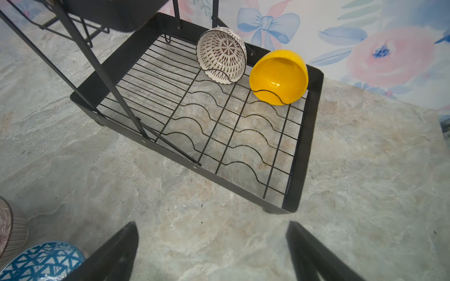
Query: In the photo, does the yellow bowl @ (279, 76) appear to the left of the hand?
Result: No.
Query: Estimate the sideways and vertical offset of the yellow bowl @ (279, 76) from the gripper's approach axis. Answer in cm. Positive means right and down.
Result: (14.5, -5.1)
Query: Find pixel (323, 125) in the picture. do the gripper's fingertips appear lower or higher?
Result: Lower.
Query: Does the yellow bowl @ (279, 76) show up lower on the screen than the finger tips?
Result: No.
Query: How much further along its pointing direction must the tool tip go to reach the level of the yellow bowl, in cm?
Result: 29.1
